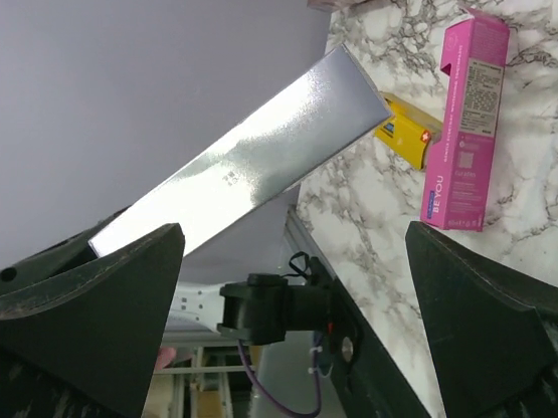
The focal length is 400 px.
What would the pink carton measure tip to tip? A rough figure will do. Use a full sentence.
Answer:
A ruler laid along the pink carton would read about 164 millimetres.
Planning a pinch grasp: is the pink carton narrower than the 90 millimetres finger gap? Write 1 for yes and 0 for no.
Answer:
1
